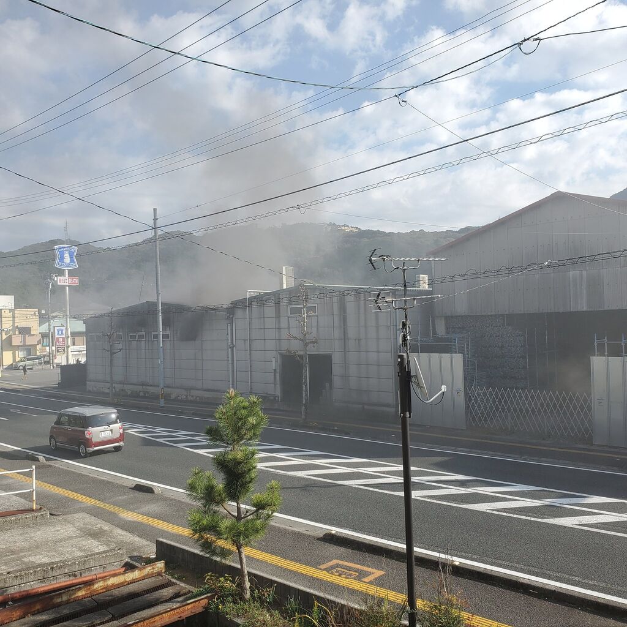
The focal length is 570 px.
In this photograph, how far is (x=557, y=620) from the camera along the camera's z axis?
6.76 metres

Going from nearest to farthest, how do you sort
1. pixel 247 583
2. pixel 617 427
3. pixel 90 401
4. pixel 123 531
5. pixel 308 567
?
pixel 247 583 → pixel 308 567 → pixel 123 531 → pixel 617 427 → pixel 90 401

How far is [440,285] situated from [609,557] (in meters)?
19.7

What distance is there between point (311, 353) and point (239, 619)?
22.4m

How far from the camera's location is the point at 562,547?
9773 mm

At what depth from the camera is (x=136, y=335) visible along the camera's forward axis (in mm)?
40438

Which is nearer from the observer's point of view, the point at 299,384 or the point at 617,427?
the point at 617,427

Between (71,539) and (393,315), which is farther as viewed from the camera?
(393,315)

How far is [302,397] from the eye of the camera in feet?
89.0

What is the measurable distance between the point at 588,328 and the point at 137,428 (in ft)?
68.3

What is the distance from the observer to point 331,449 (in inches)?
778

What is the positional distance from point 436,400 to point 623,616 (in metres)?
16.5

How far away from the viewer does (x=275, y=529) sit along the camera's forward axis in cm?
1077

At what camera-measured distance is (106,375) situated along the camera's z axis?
43062mm

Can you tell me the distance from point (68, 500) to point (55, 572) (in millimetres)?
5404

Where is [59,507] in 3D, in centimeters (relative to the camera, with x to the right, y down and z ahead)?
(-587, 448, 1310)

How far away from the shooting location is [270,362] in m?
31.1

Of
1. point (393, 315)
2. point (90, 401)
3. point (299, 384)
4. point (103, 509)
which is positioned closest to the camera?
point (103, 509)

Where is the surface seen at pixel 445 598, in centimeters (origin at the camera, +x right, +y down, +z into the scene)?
(152, 329, 654)

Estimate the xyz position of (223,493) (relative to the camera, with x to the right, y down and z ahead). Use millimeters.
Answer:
(-1150, 2304, 7262)

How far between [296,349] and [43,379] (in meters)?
37.7

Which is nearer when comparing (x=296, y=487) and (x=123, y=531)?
(x=123, y=531)

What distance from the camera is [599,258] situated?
22.7 m
